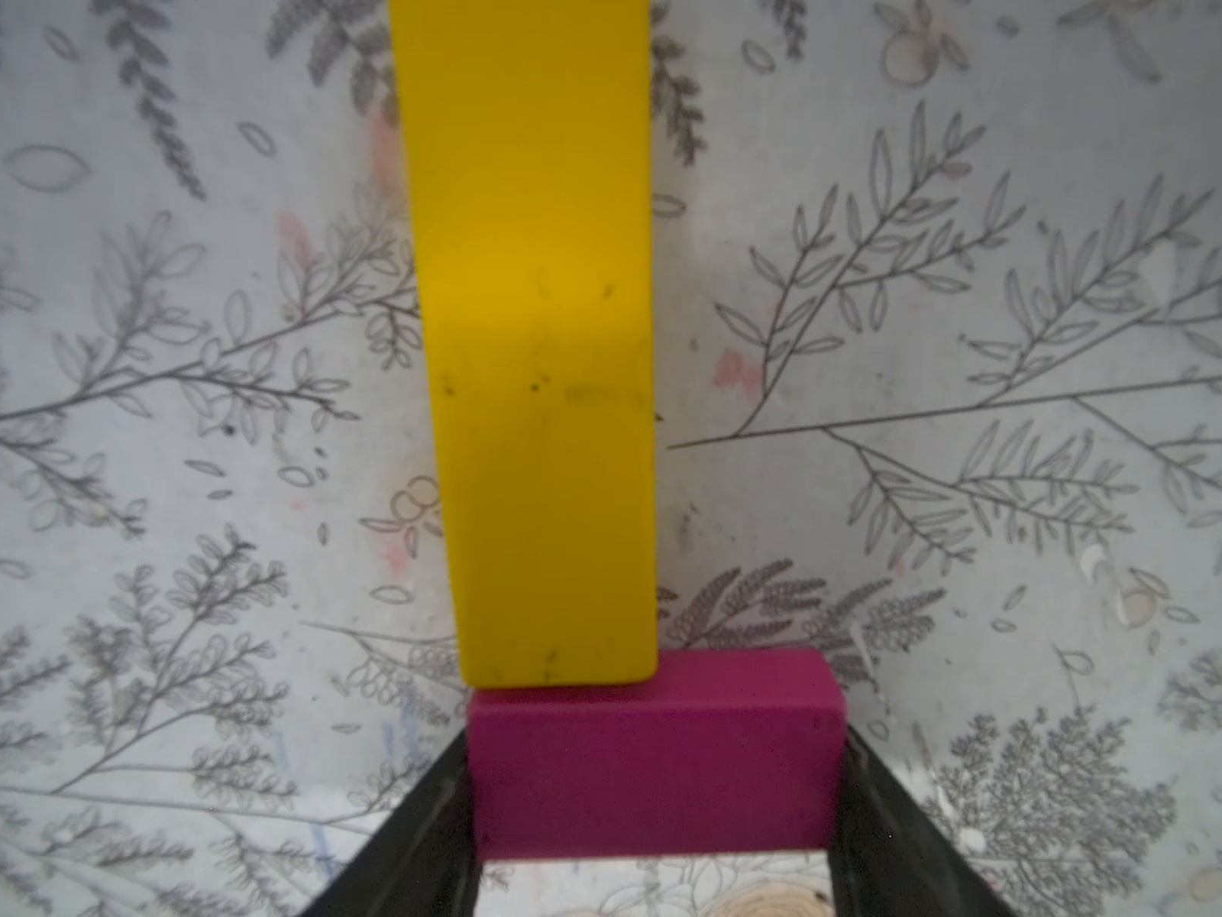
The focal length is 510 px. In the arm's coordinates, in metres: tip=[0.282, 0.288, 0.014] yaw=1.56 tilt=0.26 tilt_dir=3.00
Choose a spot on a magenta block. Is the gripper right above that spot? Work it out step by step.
Magenta block: at (691, 762)
Where the gripper would land: (660, 751)
Offset right in the picture ≈ 0.005 m
Offset up in the picture ≈ 0.007 m (measured in the arm's xy plane; from this camera angle, the point appears below the landing spot)
Picture right, in the arm's axes = (cos(yaw), sin(yaw)) = (cos(1.56), sin(1.56)) = (0.011, 1.000)
Picture up, in the arm's axes = (-sin(yaw), cos(yaw)) = (-1.000, 0.011)
Move = offset right * picture right + offset up * picture up = 0.005 * (0.011, 1.000) + 0.007 * (-1.000, 0.011) = (-0.007, 0.005) m
New position = tip + move = (0.282, 0.288) + (-0.007, 0.005) = (0.275, 0.293) m
Length of the move = sqrt((-0.007)^2 + 0.005^2) = 0.009 m
Lined up (within 0.02 m)? 0.009 < 0.02, so yes
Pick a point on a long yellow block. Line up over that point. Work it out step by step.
Long yellow block: at (523, 78)
Where the gripper would land: (660, 751)
Offset right in the picture ≈ -0.016 m
Offset up in the picture ≈ 0.096 m
Picture right, in the arm's axes = (cos(yaw), sin(yaw)) = (cos(1.56), sin(1.56)) = (0.011, 1.000)
Picture up, in the arm's axes = (-sin(yaw), cos(yaw)) = (-1.000, 0.011)
Move = offset right * picture right + offset up * picture up = -0.016 * (0.011, 1.000) + 0.096 * (-1.000, 0.011) = (-0.096, -0.015) m
New position = tip + move = (0.282, 0.288) + (-0.096, -0.015) = (0.186, 0.273) m
Length of the move = sqrt((-0.096)^2 + (-0.015)^2) = 0.097 m
Lined up before moving (within 0.02 m)? 0.097 >= 0.02, so no
